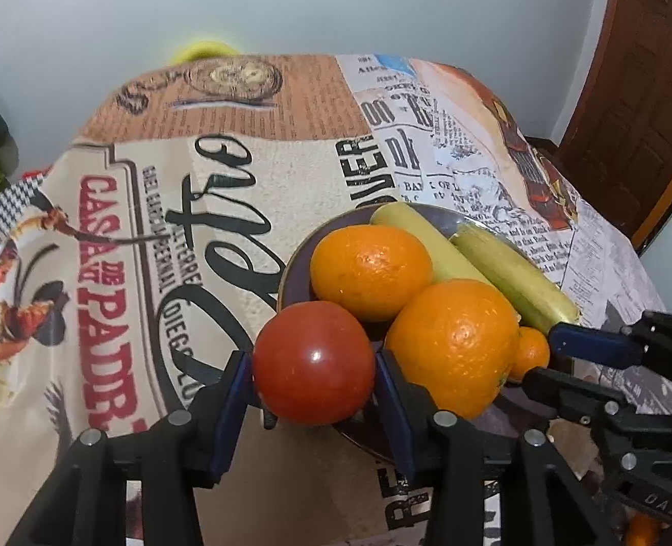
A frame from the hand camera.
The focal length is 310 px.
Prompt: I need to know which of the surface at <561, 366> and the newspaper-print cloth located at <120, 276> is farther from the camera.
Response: the newspaper-print cloth located at <120, 276>

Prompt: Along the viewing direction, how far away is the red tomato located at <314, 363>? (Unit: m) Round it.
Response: 0.09m

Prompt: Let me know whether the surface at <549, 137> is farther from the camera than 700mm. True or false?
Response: true

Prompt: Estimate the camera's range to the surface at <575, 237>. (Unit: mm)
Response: 256mm

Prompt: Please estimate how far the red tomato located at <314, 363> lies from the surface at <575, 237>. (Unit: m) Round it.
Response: 0.31m

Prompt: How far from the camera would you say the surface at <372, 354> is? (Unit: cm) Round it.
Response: 11cm

